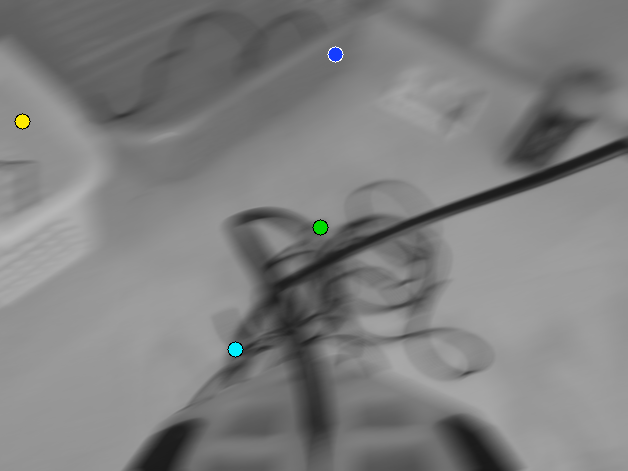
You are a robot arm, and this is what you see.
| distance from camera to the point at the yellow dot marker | 0.317 metres |
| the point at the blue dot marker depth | 0.412 metres |
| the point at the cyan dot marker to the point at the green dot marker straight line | 0.133 metres |
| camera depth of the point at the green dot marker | 0.361 metres |
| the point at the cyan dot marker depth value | 0.295 metres |
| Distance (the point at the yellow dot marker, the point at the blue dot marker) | 0.298 metres |
